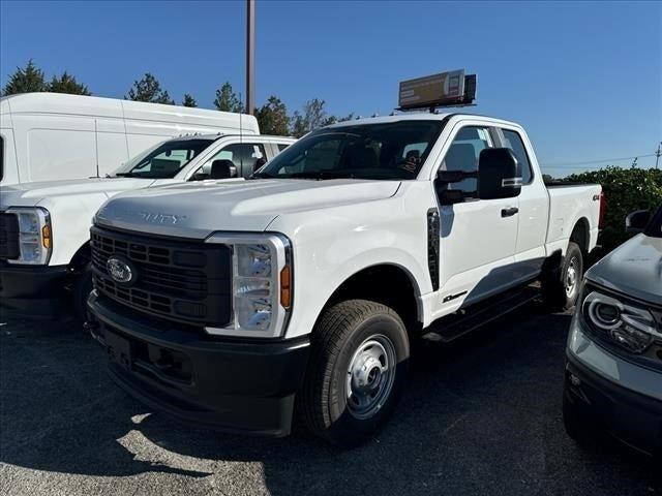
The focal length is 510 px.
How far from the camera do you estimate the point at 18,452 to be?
3025 millimetres

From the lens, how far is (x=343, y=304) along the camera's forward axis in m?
2.85

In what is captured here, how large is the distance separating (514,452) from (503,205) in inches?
74.3

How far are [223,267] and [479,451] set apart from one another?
185 cm

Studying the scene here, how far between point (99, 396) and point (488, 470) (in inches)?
108

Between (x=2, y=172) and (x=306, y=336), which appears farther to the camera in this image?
(x=2, y=172)

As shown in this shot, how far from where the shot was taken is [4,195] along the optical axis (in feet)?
15.2

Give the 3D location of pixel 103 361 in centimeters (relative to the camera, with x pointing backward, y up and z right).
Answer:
(-443, -98, -196)

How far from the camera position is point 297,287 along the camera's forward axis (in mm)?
2402

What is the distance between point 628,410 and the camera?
215cm

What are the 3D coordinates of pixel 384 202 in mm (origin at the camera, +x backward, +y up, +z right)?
(-3004, 270, 313)

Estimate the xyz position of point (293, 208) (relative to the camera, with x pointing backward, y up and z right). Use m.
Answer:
(-2.67, 0.21, -0.20)

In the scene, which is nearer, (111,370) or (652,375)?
(652,375)

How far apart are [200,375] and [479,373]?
253cm

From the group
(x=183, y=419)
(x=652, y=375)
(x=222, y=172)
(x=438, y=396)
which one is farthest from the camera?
(x=222, y=172)

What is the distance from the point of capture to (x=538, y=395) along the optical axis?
3.73 metres

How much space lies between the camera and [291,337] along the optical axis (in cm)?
244

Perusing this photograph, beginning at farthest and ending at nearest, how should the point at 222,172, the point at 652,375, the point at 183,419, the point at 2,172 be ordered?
the point at 2,172, the point at 222,172, the point at 183,419, the point at 652,375

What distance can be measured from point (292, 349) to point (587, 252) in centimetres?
502

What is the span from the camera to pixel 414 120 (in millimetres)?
3939

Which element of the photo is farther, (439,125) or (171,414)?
(439,125)

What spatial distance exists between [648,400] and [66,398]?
12.0 ft

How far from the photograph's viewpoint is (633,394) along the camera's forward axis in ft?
7.04
